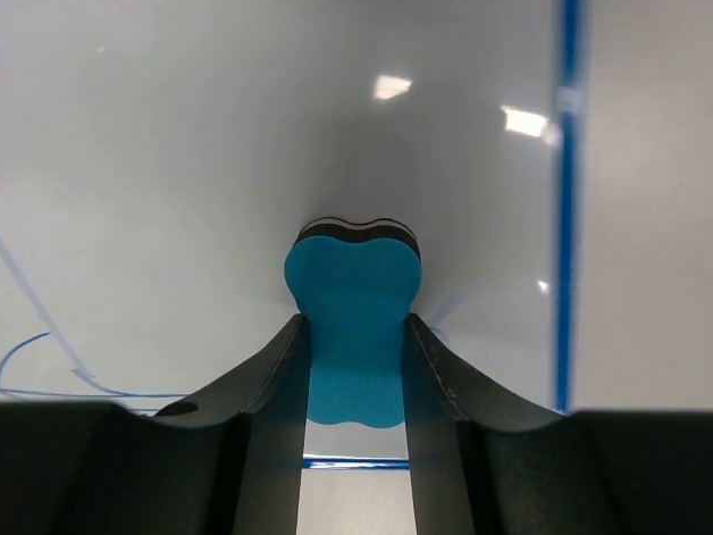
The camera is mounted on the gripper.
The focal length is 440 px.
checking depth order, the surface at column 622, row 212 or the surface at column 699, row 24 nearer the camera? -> the surface at column 699, row 24
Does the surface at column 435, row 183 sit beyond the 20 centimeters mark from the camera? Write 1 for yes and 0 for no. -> 0
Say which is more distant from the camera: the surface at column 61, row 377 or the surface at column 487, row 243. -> the surface at column 61, row 377
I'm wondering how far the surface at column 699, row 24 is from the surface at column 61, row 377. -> about 26.4 centimeters
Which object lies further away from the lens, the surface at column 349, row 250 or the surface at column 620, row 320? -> the surface at column 620, row 320
